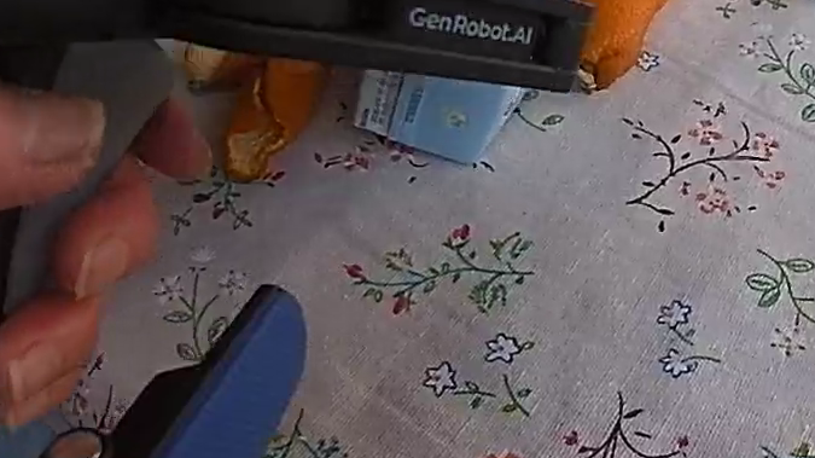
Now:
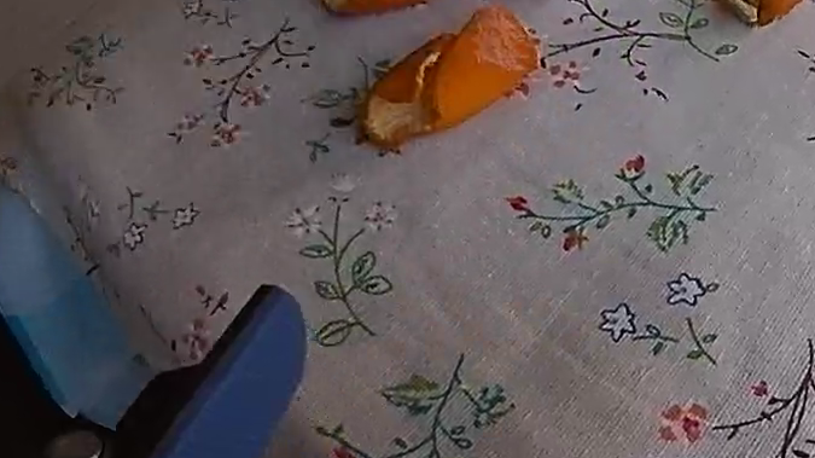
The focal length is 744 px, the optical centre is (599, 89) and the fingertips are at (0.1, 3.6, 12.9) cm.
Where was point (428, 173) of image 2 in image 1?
[276, 243]
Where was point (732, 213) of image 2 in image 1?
[549, 275]
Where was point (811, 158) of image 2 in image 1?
[629, 221]
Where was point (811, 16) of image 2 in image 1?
[640, 83]
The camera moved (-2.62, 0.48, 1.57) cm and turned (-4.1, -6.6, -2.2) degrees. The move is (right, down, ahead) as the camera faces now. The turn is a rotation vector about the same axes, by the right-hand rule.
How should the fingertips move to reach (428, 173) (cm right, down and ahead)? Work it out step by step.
Same point in image 1: (276, 243)
Lens distortion: too large to triangulate
Depth: about 19.7 cm
Right of the camera: about -4.7 cm
Down from the camera: about 2.3 cm
Offset = (right, down, depth) - fingertips = (-4.7, 2.3, 19.7) - (0.1, 3.6, 12.9) = (-4.8, -1.3, 6.8) cm
Between the fingers? no
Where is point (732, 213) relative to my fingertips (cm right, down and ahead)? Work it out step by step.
Same point in image 1: (549, 275)
Lens distortion: small
With the camera's turn undone = (549, 275) rotated by (4.1, 6.6, 2.2) degrees = (629, 219)
Parallax in x = 629 - 732 = -103 px
Pixels from centre = 629 - 599 = 30 px
Depth = (focal length * move right - pixels from centre * move ahead) / parallax = (744 * (-2.62) - 30 * 1.57) / (-103) = (-1949.28 - 47.1) / (-103) = -1996.38 / (-103) = 19.4 cm
Right of the camera = (x - centre x) * depth / focal length = (732 - 599) * 19.4 / 744 = 3.5 cm
Down from the camera = (y - centre y) * depth / focal length = (213 - 89) * 19.4 / 744 = 3.2 cm
Offset = (right, down, depth) - fingertips = (3.5, 3.2, 19.4) - (0.1, 3.6, 12.9) = (3.4, -0.4, 6.5) cm
Between the fingers? no
